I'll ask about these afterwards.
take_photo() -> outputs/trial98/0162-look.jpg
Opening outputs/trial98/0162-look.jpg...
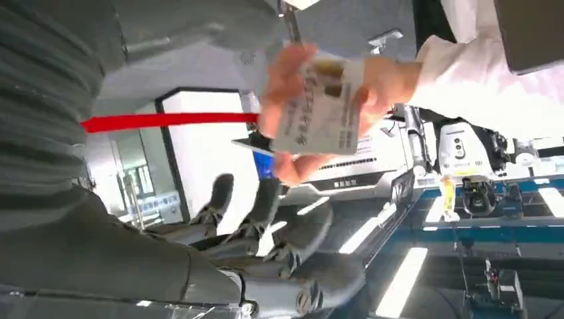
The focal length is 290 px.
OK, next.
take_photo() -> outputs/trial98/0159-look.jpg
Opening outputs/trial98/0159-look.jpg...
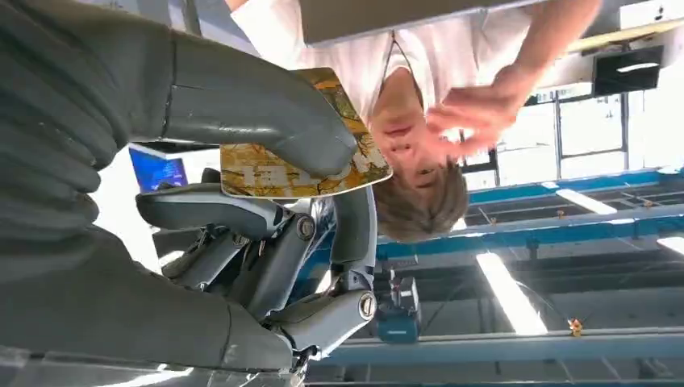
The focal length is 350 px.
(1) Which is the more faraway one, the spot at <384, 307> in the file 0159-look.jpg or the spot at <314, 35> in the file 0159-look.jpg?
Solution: the spot at <384, 307> in the file 0159-look.jpg
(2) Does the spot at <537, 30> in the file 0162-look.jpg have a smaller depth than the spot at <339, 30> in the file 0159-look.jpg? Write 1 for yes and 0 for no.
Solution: 1
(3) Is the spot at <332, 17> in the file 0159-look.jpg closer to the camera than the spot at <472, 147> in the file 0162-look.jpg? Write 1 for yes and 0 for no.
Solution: 1
